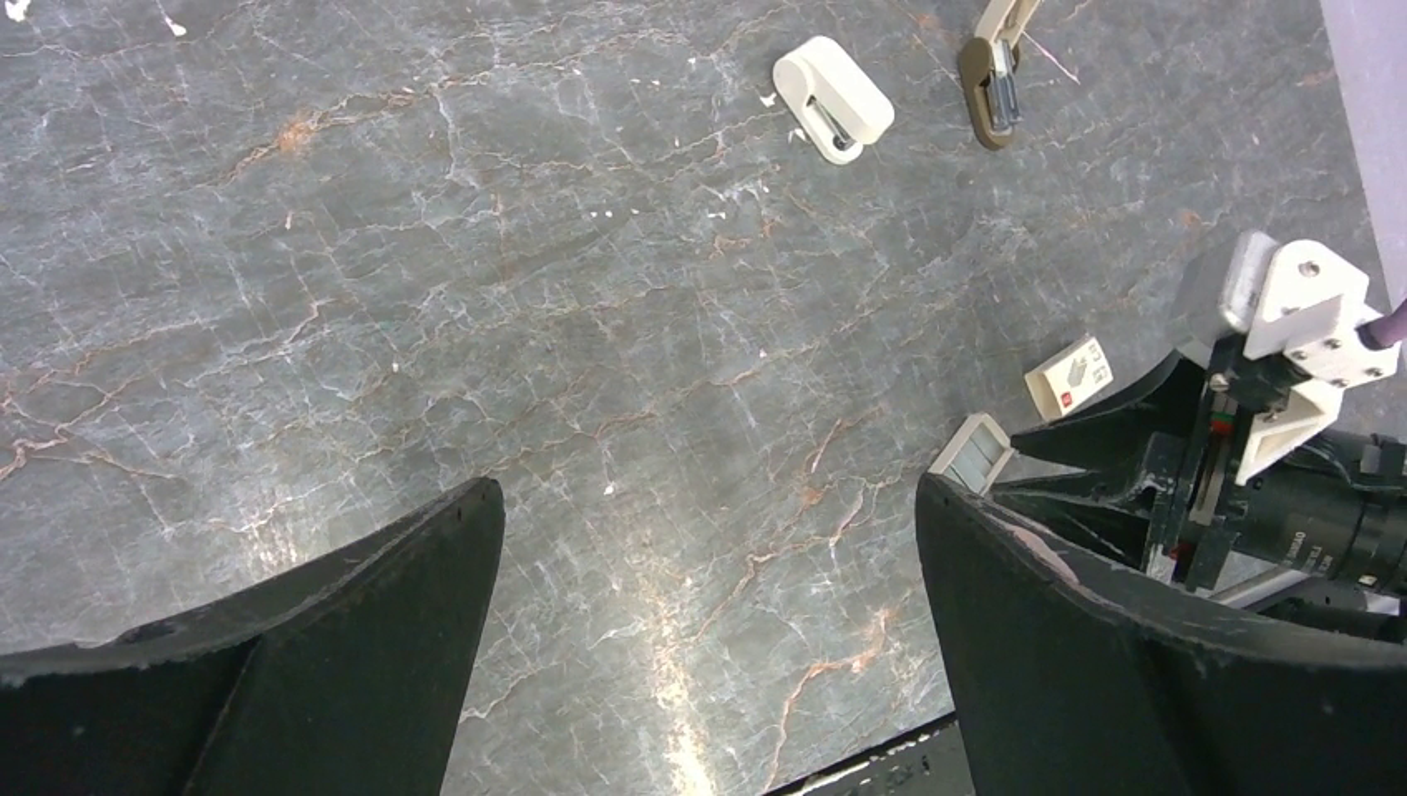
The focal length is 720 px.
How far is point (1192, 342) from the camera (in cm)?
23.3
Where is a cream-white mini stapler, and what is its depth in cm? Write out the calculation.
Location: (842, 108)
Endpoints: (792, 53), (868, 143)
Apparent span = √((868 − 792)² + (143 − 53)²) = 118 px
True span ≈ 6.1 cm
Depth = focal length × true span / apparent span = 720 × 6.1 / 118 = 37.2 cm
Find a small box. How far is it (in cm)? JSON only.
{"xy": [1072, 377], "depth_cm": 43.6}
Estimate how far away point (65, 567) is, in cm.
25.0
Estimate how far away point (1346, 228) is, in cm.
61.6
